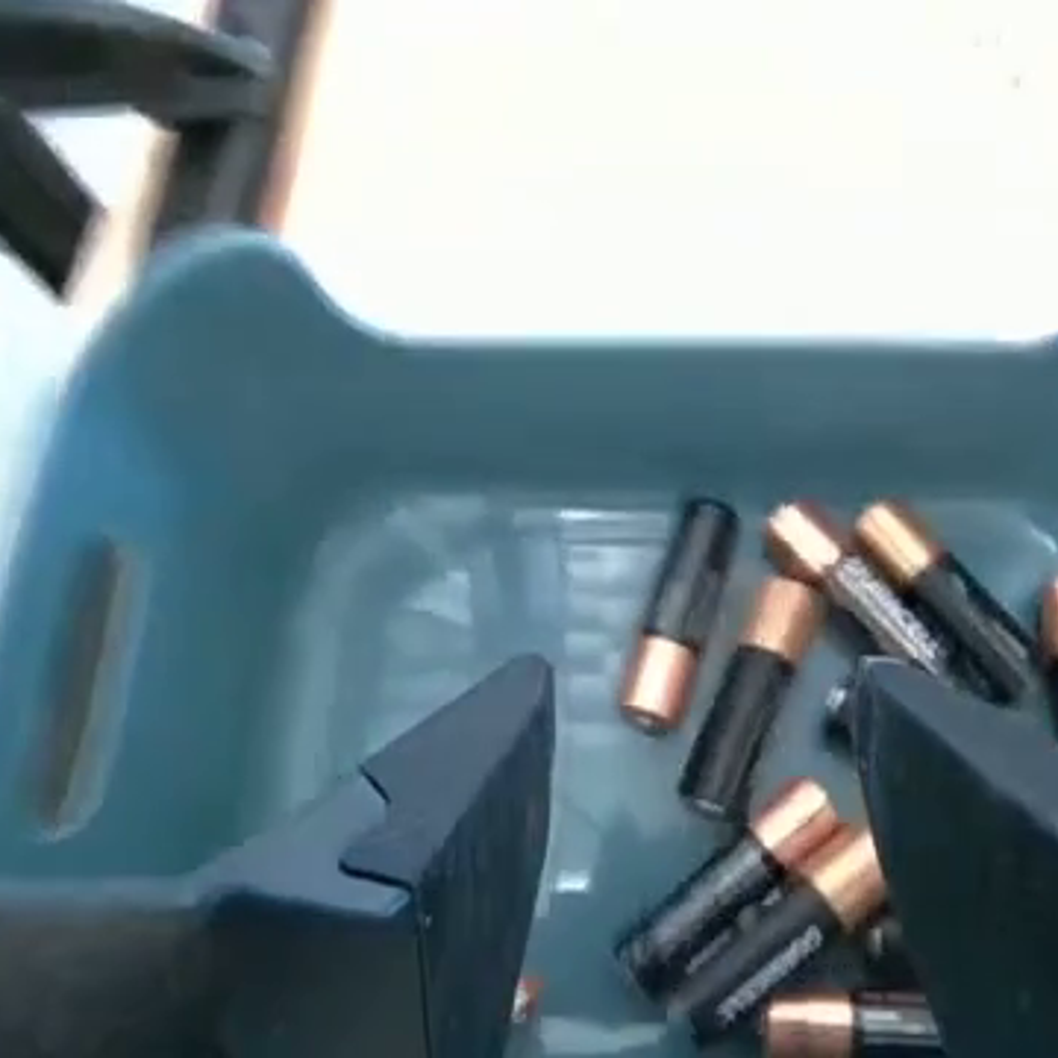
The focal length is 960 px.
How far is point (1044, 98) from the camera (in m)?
0.271
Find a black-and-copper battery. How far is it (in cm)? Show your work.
Position in the image: (668, 941)
Edges: (631, 978), (827, 795)
Size in the image = √((827 − 631)² + (978 − 795)²) = 268 px
Actual size ≈ 5.0 cm
Depth = focal length × actual size ÷ size in the image = 960 × 5.0 ÷ 268 = 17.9 cm
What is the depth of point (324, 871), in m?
0.061
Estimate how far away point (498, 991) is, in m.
0.079
